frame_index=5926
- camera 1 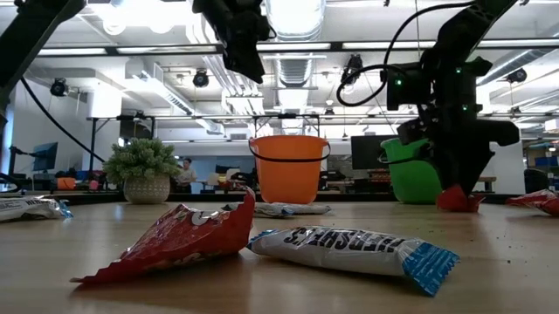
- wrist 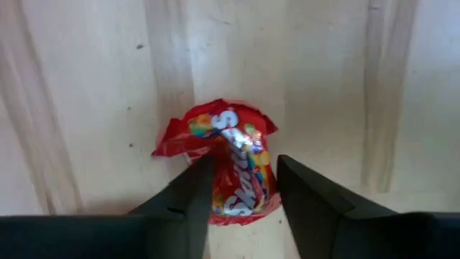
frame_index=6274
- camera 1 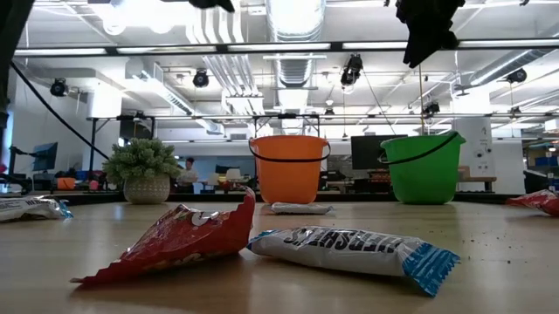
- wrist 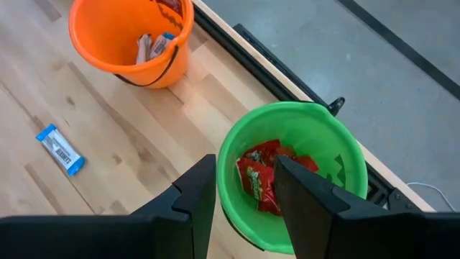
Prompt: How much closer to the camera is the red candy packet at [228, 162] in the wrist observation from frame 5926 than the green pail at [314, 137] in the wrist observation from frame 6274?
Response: 0.216 m.

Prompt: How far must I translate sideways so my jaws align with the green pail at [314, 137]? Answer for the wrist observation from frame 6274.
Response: Right: 0.104 m.

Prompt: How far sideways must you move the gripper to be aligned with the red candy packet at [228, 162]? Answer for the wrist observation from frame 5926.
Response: Left: 0.010 m.

